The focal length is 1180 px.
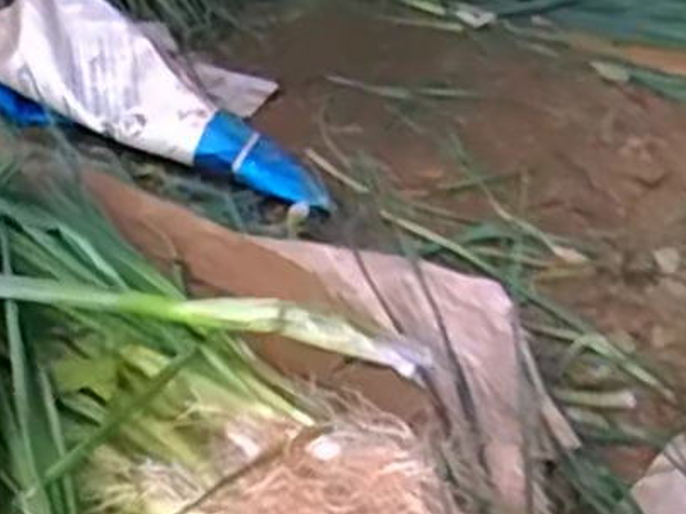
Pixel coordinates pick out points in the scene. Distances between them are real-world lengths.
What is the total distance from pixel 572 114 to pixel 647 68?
0.34 metres

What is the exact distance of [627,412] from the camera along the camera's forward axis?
1.37 meters

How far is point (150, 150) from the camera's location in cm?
159.9

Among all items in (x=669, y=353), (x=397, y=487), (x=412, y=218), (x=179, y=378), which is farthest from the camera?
(x=412, y=218)

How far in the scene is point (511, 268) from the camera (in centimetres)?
159.8

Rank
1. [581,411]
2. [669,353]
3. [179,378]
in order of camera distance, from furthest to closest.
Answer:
[669,353], [581,411], [179,378]

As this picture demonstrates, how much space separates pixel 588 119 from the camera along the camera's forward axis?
2112 millimetres

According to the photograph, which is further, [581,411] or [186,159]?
[186,159]

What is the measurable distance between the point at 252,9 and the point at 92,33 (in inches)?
25.02

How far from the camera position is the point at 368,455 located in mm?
564

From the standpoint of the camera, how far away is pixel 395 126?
1.97 meters

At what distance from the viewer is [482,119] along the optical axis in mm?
2057

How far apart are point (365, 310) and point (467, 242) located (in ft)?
1.54

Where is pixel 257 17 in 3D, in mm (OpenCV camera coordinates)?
(-161, -454, 2227)

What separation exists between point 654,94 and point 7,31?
1.23 m

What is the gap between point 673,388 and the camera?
1.44 metres

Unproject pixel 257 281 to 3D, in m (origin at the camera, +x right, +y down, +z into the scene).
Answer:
(-0.063, 0.018, 0.882)

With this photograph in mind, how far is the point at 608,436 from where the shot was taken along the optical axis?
1321 millimetres

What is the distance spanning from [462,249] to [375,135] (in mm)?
395

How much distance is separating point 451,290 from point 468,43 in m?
1.23

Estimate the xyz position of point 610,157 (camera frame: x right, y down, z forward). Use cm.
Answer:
(43.7, -16.4, 196.8)

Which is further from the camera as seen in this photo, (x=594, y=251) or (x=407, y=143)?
(x=407, y=143)

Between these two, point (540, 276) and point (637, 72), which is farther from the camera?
point (637, 72)
